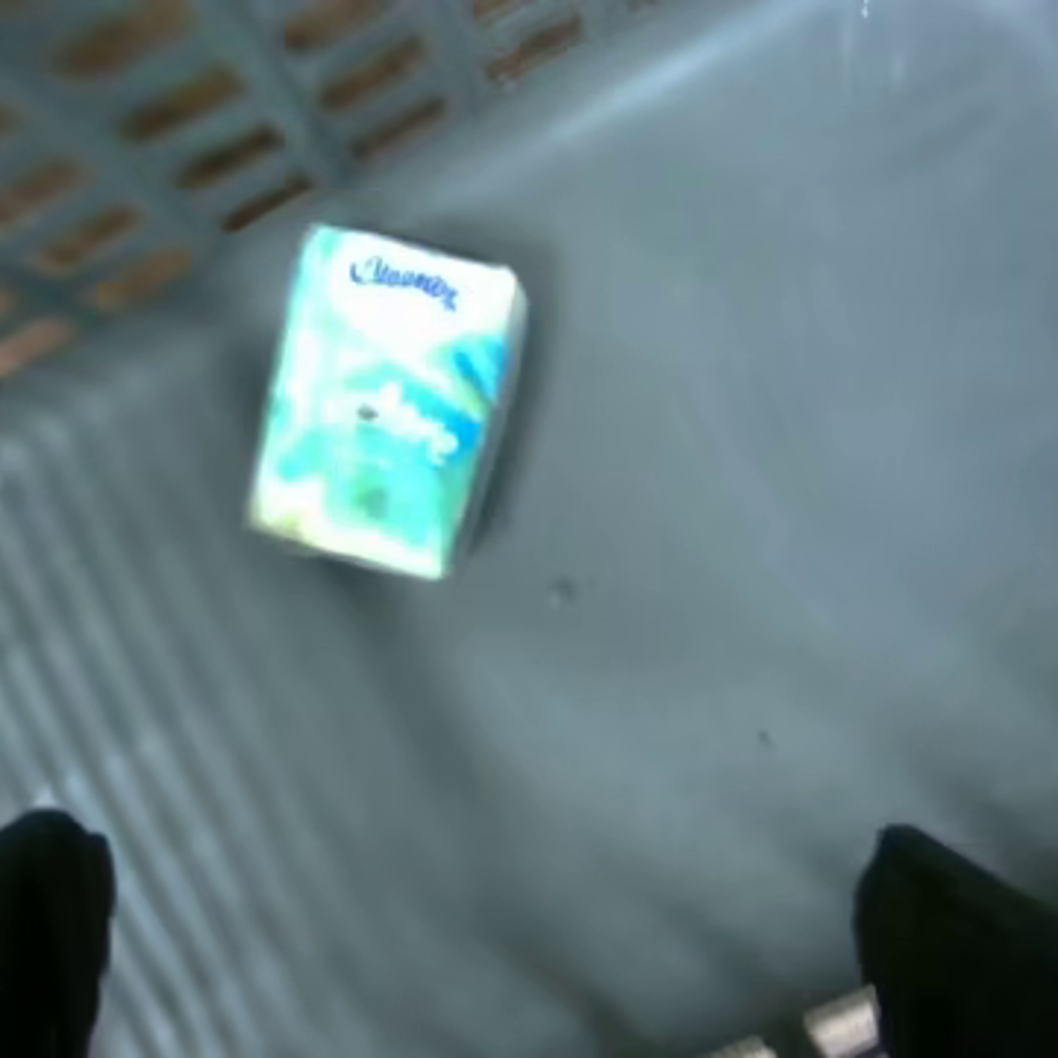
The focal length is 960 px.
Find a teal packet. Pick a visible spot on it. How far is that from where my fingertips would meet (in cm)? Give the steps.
Where the fingertips would meet: at (468, 870), depth ~ 9.5 cm
Teal packet: at (404, 321), depth ~ 21.9 cm
Ahead = object depth - fingertip depth = 21.9 - 9.5 = 12.4 cm
Right of the fingertips ~ -1.6 cm
Down from the fingertips ~ -8.2 cm
Total distance = sqrt(ahead**2 + right**2 + down**2) = sqrt(12.4**2 + (-1.6)**2 + (-8.2)**2) = 15.0 cm
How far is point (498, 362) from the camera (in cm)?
22.0
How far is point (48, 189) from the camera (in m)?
0.19
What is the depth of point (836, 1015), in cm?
22.1
